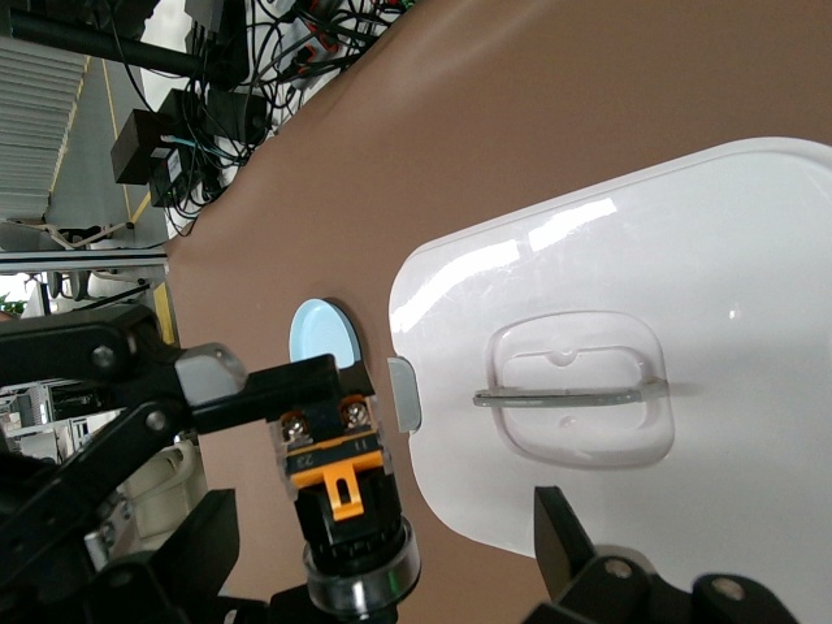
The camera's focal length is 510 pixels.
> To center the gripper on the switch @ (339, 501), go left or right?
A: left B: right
A
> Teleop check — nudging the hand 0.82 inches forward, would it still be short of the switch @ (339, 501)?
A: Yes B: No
B
